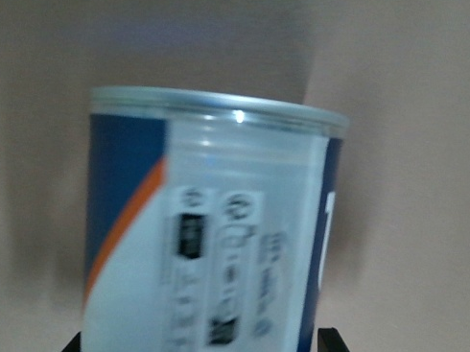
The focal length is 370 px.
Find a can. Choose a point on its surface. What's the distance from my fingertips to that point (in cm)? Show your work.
Where the fingertips would meet: pixel (209, 337), depth: about 16.4 cm
Can: pixel (200, 349), depth: about 9.9 cm
Ahead = object depth - fingertip depth = 9.9 - 16.4 = -6.5 cm
Right of the fingertips: about 0.2 cm
Down from the fingertips: about -2.0 cm
Distance = sqrt(ahead^2 + right^2 + down^2) = sqrt((-6.5)^2 + 0.2^2 + (-2.0)^2) = 6.8 cm
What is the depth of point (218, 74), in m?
0.160
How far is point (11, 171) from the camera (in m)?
0.157
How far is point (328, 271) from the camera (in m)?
0.179
